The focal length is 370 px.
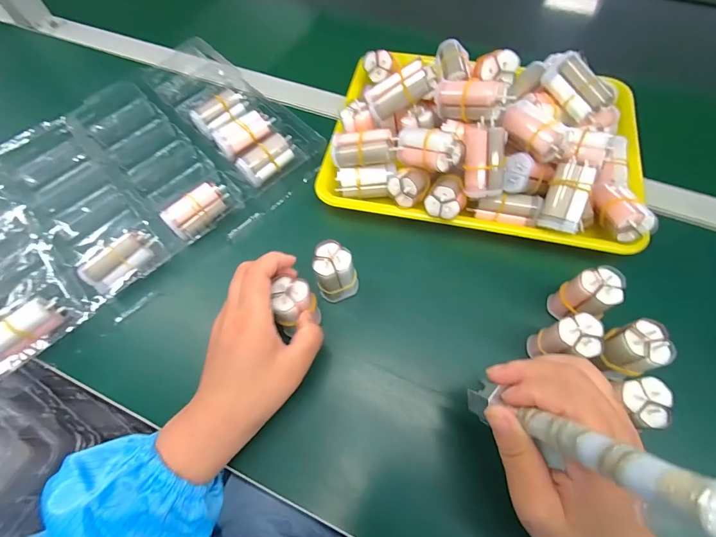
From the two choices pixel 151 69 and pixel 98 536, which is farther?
pixel 151 69

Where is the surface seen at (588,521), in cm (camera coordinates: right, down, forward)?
(11.8, 13.0, 18.8)

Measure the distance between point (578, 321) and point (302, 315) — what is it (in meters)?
0.218

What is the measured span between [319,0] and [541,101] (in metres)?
1.588

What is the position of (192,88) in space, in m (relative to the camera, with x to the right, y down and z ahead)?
(-0.234, -0.254, 0.520)

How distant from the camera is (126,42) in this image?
71.1cm

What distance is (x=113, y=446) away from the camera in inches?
11.00

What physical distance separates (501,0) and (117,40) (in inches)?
74.88

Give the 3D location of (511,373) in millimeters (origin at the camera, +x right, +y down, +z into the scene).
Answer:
(96, 66, 229)

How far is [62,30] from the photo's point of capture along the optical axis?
62.8 centimetres

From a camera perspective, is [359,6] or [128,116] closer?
[128,116]

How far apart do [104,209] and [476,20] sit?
2.113 m

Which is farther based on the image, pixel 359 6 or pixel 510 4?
pixel 510 4

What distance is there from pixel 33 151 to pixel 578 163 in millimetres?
651

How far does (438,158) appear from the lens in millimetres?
337

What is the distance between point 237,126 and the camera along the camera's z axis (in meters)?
0.432

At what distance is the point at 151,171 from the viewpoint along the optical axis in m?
0.458

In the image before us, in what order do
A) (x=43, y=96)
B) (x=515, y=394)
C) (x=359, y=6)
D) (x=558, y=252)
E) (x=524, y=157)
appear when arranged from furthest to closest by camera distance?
(x=359, y=6)
(x=43, y=96)
(x=558, y=252)
(x=524, y=157)
(x=515, y=394)

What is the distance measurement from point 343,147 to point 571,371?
293 millimetres

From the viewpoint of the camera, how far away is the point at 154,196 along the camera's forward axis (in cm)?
44.5

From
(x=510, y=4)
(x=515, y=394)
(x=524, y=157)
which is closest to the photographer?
(x=515, y=394)

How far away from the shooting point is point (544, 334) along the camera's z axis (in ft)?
1.017

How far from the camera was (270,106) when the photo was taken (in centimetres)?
47.2
